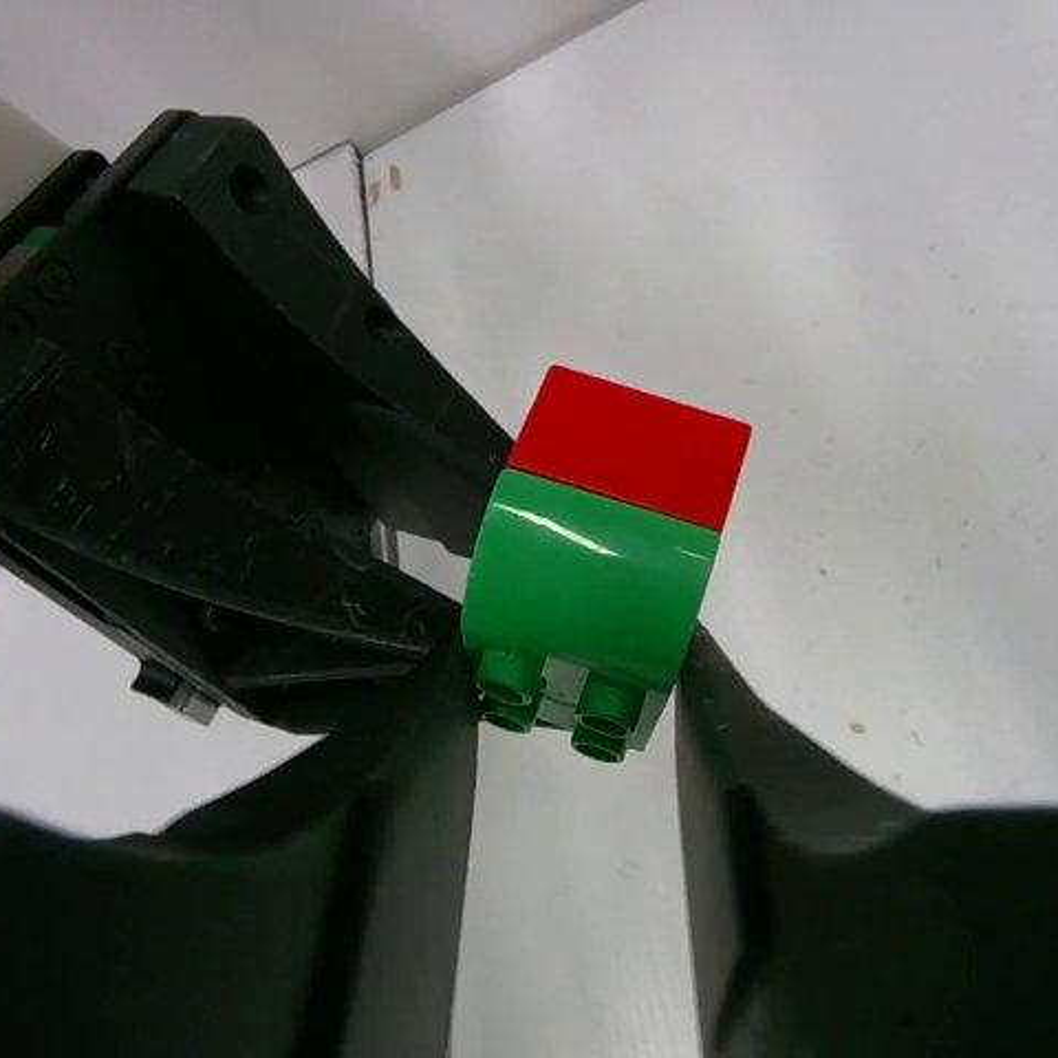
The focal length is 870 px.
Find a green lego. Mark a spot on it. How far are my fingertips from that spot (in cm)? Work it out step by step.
Where the fingertips would meet: pixel (582, 647), depth ≈ 14.9 cm
Green lego: pixel (587, 583), depth ≈ 12.1 cm
Forward = object depth - fingertip depth = 12.1 - 14.9 = -2.8 cm
Right of the fingertips ≈ 0.2 cm
Down from the fingertips ≈ -1.3 cm
Total distance = √(forward² + right² + down²) = √((-2.8)² + 0.2² + (-1.3)²) = 3.1 cm
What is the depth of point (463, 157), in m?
0.61
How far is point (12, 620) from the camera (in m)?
0.61
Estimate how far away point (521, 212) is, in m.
0.56
